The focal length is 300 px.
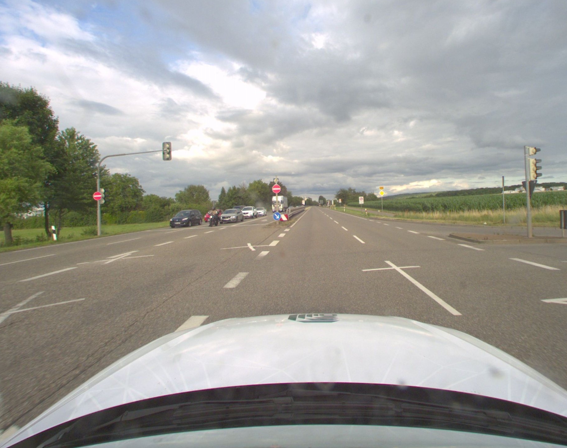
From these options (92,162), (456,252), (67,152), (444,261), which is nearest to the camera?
(444,261)

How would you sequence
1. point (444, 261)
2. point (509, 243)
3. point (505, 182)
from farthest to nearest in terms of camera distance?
point (505, 182), point (509, 243), point (444, 261)

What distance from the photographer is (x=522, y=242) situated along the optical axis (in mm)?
10762

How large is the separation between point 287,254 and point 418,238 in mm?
6731

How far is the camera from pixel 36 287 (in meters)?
7.02

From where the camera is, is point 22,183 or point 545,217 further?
point 22,183

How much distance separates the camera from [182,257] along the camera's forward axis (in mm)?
9863

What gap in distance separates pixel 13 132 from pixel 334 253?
23.0m

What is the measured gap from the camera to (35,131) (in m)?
25.4

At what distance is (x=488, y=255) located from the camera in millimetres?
8442

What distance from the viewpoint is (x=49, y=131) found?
87.6 feet

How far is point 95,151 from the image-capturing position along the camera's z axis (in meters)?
27.7

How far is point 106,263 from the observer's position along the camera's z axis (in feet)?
31.8

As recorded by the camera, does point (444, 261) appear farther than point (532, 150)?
No

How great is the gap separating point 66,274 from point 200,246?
4994 mm

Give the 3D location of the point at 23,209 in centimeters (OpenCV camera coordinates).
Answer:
(-1668, -100, 2103)

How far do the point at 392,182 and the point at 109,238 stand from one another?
84.1ft

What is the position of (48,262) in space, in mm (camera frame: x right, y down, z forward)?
(-7920, 1234, 11137)

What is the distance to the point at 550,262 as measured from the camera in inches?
285

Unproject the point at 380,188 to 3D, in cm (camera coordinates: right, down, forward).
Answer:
(1041, -370, 3091)

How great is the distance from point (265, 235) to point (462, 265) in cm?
1009

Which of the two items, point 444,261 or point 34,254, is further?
point 34,254

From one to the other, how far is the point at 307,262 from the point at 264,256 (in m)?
1.70
